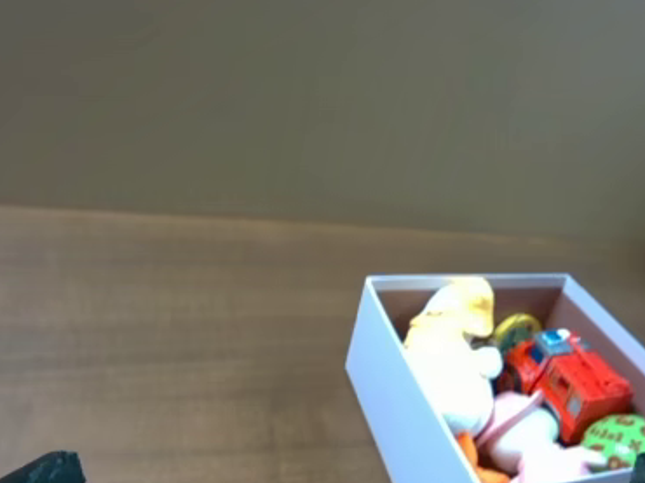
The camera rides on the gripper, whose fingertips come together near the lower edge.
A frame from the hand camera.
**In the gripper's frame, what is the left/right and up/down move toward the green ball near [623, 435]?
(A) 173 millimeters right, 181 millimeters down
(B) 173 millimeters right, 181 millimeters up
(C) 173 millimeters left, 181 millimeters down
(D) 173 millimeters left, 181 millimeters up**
(A)

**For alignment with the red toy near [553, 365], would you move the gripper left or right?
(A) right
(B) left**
(A)

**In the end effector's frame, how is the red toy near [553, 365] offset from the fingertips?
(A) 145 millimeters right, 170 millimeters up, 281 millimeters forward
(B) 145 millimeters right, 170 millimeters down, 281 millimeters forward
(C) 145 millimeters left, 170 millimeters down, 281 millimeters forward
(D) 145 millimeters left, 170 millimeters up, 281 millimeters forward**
(B)

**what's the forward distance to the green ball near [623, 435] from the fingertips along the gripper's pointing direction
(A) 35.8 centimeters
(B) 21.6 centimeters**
(B)

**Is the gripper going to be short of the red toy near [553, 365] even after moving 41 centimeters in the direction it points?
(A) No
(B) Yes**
(A)

